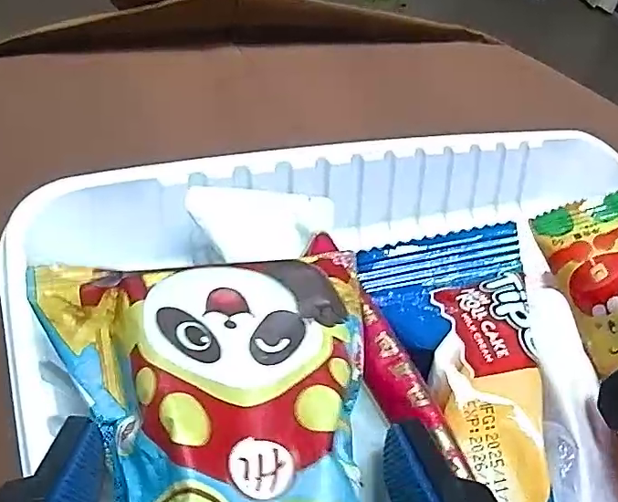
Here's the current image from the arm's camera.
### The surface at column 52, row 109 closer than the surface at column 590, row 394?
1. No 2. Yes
1.

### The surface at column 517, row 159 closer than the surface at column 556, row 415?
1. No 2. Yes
1.

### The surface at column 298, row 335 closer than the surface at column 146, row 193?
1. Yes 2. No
1.

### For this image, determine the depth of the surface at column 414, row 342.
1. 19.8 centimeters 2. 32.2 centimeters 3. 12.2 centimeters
3.

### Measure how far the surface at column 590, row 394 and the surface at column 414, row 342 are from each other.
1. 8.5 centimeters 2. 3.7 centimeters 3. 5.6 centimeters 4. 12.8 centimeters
3.

